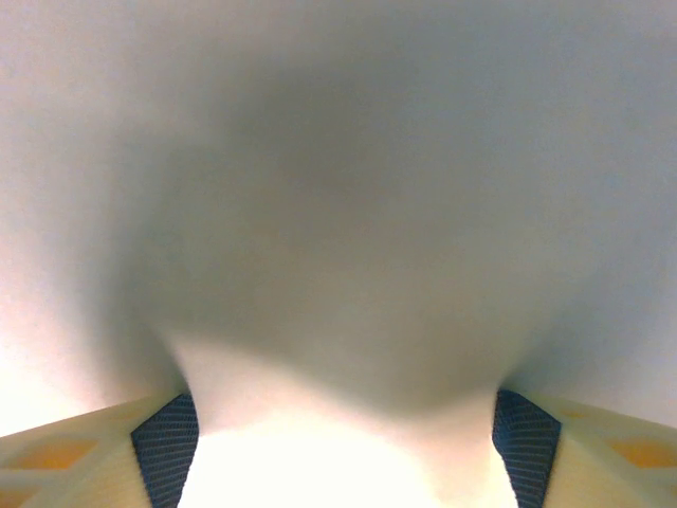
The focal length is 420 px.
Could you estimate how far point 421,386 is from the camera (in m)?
0.09

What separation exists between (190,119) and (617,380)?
101mm

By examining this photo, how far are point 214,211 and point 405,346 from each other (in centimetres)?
4.7

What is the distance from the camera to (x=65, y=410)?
0.09m

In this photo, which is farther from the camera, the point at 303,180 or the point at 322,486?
the point at 322,486

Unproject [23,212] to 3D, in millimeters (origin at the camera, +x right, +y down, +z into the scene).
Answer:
(-58, -9, 76)

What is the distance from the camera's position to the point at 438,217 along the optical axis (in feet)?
0.25

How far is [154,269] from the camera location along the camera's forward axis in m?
0.08

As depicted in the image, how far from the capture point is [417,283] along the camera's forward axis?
0.08 m

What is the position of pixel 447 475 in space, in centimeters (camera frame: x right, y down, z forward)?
(2.6, 5.3, 10.1)

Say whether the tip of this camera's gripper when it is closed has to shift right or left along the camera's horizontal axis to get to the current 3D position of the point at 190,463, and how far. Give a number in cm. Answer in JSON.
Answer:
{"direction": "left", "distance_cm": 3.5}

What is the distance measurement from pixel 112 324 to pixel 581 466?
88mm

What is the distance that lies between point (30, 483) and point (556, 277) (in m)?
0.09

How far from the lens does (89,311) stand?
0.08 meters

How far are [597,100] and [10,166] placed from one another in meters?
0.10

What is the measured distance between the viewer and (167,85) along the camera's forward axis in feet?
0.22

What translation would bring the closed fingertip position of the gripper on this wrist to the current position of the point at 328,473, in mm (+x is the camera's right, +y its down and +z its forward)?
(-4, 18, 7)

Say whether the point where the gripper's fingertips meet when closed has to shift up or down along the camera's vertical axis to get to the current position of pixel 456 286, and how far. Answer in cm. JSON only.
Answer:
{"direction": "up", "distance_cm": 2.9}

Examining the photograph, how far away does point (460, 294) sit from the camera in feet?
0.27

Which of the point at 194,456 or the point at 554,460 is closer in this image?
the point at 554,460

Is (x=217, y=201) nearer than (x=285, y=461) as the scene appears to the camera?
Yes

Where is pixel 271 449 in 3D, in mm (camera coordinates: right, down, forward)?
(-16, 45, 98)

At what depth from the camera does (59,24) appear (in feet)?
0.21

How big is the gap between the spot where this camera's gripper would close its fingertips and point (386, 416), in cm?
0.9

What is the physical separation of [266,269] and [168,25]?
0.142 ft
